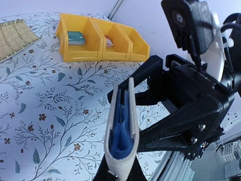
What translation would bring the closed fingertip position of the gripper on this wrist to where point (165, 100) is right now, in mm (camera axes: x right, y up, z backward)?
(62, 35, -73)

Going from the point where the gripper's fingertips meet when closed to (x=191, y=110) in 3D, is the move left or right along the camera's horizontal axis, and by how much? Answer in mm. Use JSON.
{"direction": "right", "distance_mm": 55}

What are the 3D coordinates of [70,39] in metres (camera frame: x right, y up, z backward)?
(-0.159, 0.160, -0.379)

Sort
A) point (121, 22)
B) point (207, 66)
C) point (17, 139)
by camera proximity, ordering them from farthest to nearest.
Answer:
point (121, 22) > point (17, 139) > point (207, 66)

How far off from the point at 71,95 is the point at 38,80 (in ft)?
0.31

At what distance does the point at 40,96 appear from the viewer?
254 mm

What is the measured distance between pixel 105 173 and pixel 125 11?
0.79 metres

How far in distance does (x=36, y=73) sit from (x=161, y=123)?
31.1 centimetres

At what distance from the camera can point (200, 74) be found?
0.11 meters

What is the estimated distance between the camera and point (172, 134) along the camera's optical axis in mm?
90

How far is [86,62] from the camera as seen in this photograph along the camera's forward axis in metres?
0.39

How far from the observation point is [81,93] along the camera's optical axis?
1.047ft

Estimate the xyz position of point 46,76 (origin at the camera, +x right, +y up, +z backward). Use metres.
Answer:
(-0.185, 0.031, -0.289)

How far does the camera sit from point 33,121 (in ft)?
0.71

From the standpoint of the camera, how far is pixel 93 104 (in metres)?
0.32

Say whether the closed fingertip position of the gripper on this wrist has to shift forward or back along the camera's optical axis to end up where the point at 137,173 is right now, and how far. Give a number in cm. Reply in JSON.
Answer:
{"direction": "back", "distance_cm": 3.4}

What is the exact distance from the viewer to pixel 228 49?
8.2 centimetres

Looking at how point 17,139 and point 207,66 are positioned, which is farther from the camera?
point 17,139

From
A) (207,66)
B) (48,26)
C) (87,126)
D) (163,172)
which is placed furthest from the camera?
(48,26)

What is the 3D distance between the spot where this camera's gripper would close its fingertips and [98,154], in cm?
18.9

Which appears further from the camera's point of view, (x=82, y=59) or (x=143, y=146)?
(x=82, y=59)

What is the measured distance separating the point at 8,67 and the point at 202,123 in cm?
38.6

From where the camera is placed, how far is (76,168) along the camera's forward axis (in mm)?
211

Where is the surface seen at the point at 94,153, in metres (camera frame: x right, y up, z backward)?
(-0.054, -0.140, -0.249)

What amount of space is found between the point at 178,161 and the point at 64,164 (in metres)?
0.35

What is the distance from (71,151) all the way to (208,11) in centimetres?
29.2

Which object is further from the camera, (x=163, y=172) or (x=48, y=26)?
(x=48, y=26)
